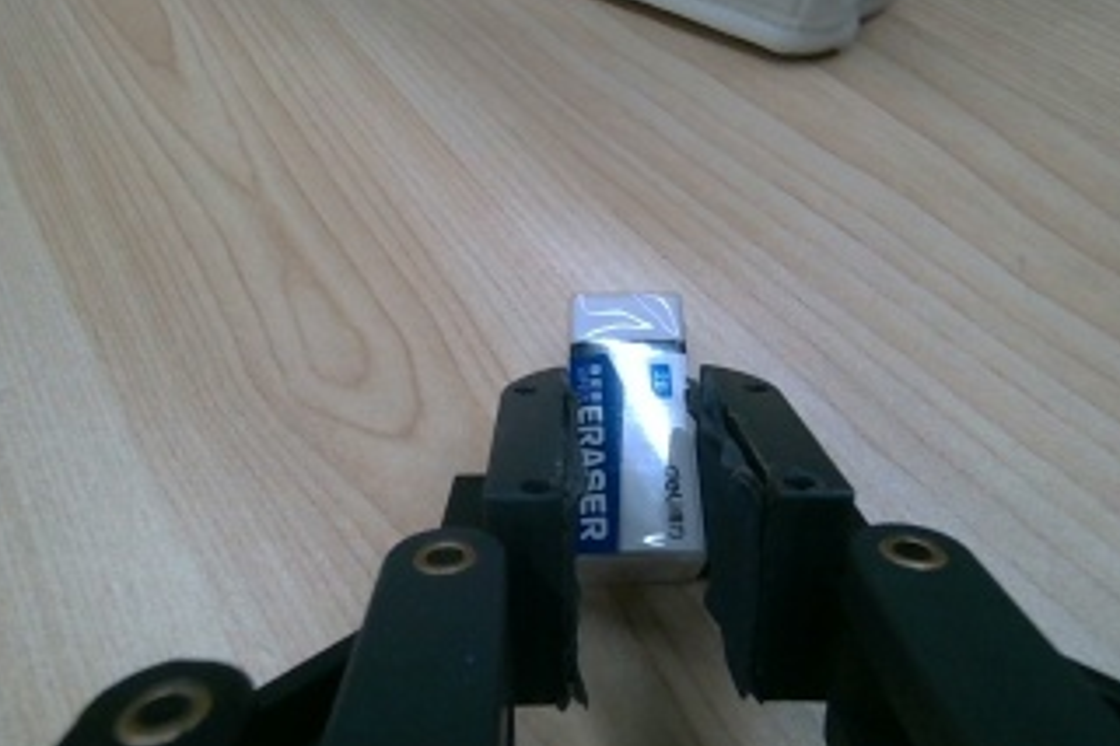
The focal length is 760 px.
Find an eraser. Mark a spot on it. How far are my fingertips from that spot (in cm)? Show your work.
Where the fingertips would meet: pixel (632, 436), depth ≈ 11.2 cm
Eraser: pixel (638, 506), depth ≈ 8.7 cm
Ahead = object depth - fingertip depth = 8.7 - 11.2 = -2.5 cm
Right of the fingertips ≈ -0.1 cm
Down from the fingertips ≈ 0.6 cm
Total distance = √(ahead² + right² + down²) = √((-2.5)² + (-0.1)² + 0.6²) = 2.6 cm
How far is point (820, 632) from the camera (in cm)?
7.3
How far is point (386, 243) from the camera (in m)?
0.142
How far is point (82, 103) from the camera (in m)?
0.167
